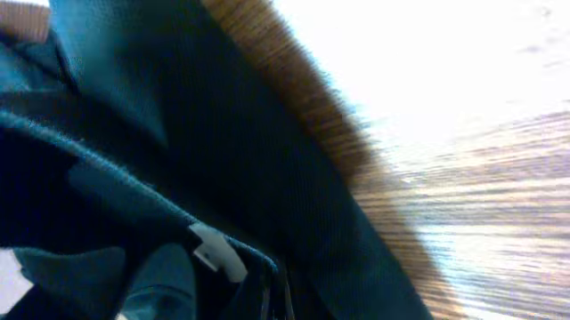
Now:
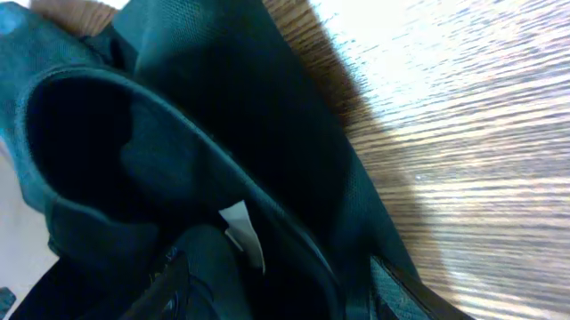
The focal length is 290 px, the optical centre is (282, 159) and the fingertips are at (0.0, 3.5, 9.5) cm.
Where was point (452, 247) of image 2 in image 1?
[455, 258]
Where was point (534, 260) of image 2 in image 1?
[556, 274]
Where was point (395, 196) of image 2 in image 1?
[383, 202]
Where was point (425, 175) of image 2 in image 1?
[415, 178]
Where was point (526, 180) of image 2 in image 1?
[541, 182]
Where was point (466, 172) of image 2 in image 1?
[464, 174]
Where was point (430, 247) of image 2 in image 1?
[429, 258]
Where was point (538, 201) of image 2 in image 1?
[557, 206]
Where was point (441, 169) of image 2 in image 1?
[434, 171]
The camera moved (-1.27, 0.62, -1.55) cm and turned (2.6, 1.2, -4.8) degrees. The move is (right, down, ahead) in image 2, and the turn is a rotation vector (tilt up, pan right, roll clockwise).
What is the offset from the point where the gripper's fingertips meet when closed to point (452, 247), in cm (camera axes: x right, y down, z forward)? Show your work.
Match in image 1: (455, 258)
Lens distortion: small
Corrected for the turn = (455, 258) rotated by (-2.6, -1.2, 4.8) degrees = (440, 286)
Disparity in y = 286 - 247 = 39 px
Pixels from centre = 286 - 159 = 127 px
Depth = (focal length * move down - pixels from centre * move ahead) / disparity = (290 * 0.62 - 127 * (-1.55)) / 39 = (179.8 - (-196.85)) / 39 = 376.65 / 39 = 9.7 cm
Right of the camera = (x - centre x) * depth / focal length = (452 - 282) * 9.7 / 290 = 5.7 cm
Down from the camera = (y - centre y) * depth / focal length = (247 - 159) * 9.7 / 290 = 2.9 cm
From the fingertips = (right, down, depth) - fingertips = (5.7, 2.9, 9.7) - (0.0, 3.5, 9.5) = (5.7, -0.6, 0.2) cm
Would closing now pinch that exact spot? no
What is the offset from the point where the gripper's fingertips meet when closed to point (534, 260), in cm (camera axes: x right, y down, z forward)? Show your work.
Match in image 1: (556, 274)
Lens distortion: small
Corrected for the turn = (556, 274) rotated by (-2.6, -1.2, 4.8) degrees = (539, 310)
Disparity in y = 310 - 260 = 50 px
Pixels from centre = 310 - 159 = 151 px
Depth = (focal length * move down - pixels from centre * move ahead) / disparity = (290 * 0.62 - 151 * (-1.55)) / 50 = (179.8 - (-234.05)) / 50 = 413.85 / 50 = 8.3 cm
Right of the camera ~ 7.3 cm
Down from the camera ~ 3.0 cm
From the fingertips = (right, down, depth) - fingertips = (7.3, 3.0, 8.3) - (0.0, 3.5, 9.5) = (7.3, -0.5, -1.2) cm
Would closing now pinch that exact spot? no
